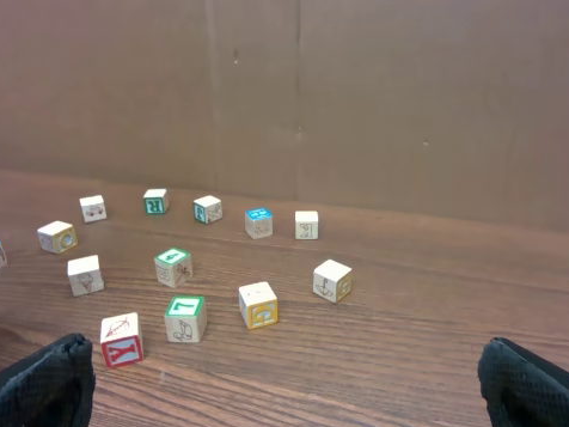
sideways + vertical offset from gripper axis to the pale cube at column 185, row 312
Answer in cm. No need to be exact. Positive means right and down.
[-10, 15]
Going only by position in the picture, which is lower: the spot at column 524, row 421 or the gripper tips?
the spot at column 524, row 421
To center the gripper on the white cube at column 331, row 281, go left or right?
right
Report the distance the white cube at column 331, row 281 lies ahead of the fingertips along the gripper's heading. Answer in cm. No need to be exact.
26
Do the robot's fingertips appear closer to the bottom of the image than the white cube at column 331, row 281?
yes
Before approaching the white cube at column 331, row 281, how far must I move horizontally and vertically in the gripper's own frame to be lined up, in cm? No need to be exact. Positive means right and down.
[4, 16]
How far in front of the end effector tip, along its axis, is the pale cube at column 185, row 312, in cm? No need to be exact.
20
